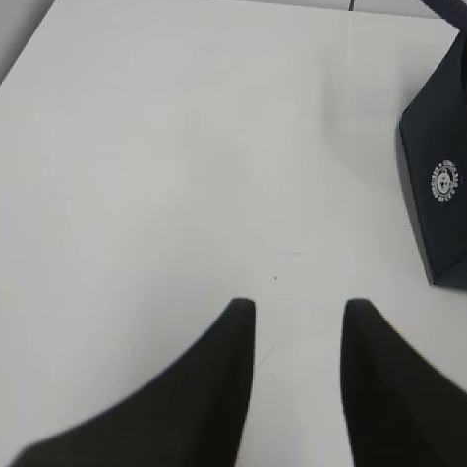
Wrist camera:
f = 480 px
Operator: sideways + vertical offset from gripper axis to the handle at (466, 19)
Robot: Right 10.4 centimetres and up 7.8 centimetres
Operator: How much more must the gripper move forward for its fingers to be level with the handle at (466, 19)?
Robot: 22.5 centimetres
